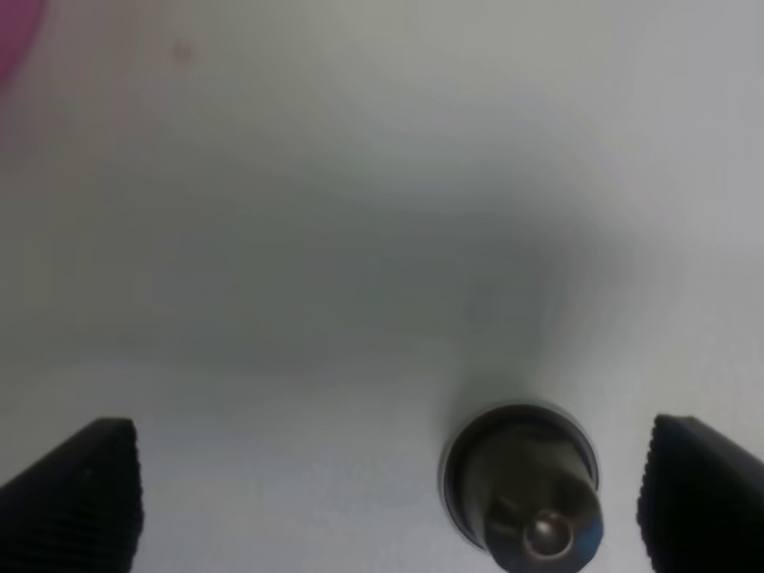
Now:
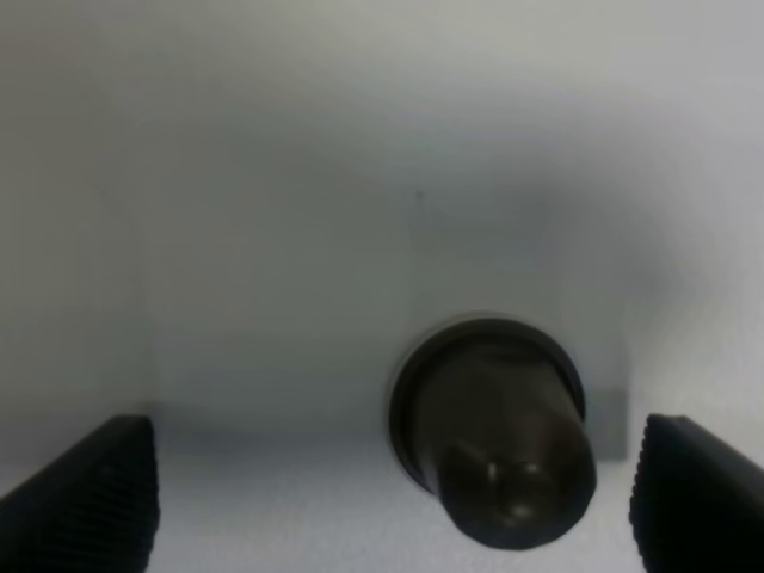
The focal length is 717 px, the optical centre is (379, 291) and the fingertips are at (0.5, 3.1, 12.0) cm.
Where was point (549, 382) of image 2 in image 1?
[569, 454]
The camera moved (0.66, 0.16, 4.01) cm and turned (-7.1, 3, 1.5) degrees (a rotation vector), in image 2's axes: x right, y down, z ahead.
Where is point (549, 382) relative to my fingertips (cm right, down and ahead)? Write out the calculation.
In image 1: (569, 454)
Lens distortion: small, but the parallax is too slight for a reliable depth
Estimated depth ≈ 11.4 cm
Right of the camera = (x − centre x) × depth / focal length = (549 − 379) × 11.4 / 717 = 2.7 cm
Down from the camera = (y − centre y) × depth / focal length = (382 − 291) × 11.4 / 717 = 1.4 cm
Offset = (right, down, depth) − fingertips = (2.7, 1.4, 11.4) − (0.5, 3.1, 12.0) = (2.2, -1.7, -0.6) cm
If I closed now, would that point be between the fingertips? maybe
